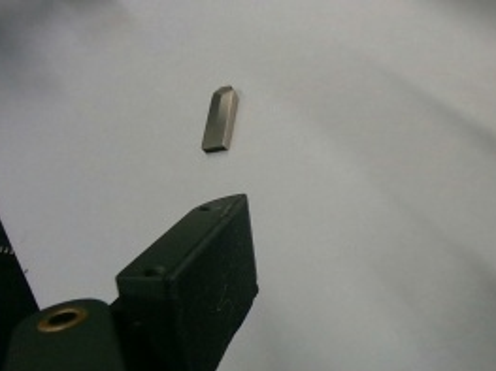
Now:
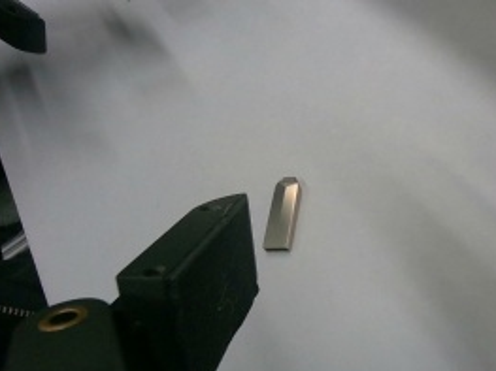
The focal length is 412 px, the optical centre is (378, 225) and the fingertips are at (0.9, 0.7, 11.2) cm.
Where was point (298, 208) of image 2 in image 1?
[234, 113]
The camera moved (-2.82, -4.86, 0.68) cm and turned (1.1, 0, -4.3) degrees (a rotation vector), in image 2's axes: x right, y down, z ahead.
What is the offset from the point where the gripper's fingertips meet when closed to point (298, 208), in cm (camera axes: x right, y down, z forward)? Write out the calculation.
Match in image 1: (234, 113)
Lens distortion: small
Without the rotation = (234, 113) rotated by (-1.1, 0, 4.3) degrees = (243, 111)
Disparity in y = 111 - 208 = -97 px
Pixels from centre = 111 - 225 = -114 px
Depth = (focal length * move down - pixels from centre * move ahead) / disparity = (412 * (-4.86) - (-114) * 0.68) / (-97) = (-2002.32 - (-77.52)) / (-97) = -1924.8 / (-97) = 19.8 cm
Right of the camera = (x - centre x) * depth / focal length = (298 - 378) * 19.8 / 412 = -3.8 cm
Down from the camera = (y - centre y) * depth / focal length = (208 - 225) * 19.8 / 412 = -0.8 cm
From the fingertips = (right, down, depth) - fingertips = (-3.8, -0.8, 19.8) - (0.9, 0.7, 11.2) = (-4.7, -1.5, 8.6) cm
Between the fingers? no
